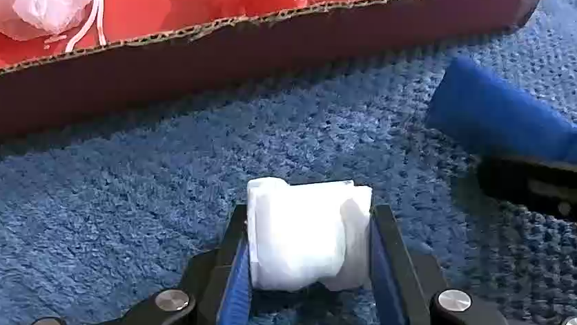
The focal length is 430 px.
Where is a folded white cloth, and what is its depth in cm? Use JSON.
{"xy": [308, 240], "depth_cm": 11.2}
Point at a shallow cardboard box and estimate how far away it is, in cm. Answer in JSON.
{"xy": [204, 67], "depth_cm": 15.6}
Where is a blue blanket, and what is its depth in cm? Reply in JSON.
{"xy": [38, 223], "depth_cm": 12.0}
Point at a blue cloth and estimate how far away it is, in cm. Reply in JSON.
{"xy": [508, 112], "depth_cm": 14.8}
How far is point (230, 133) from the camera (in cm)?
16.2
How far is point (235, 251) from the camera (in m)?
0.095
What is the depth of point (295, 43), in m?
0.169
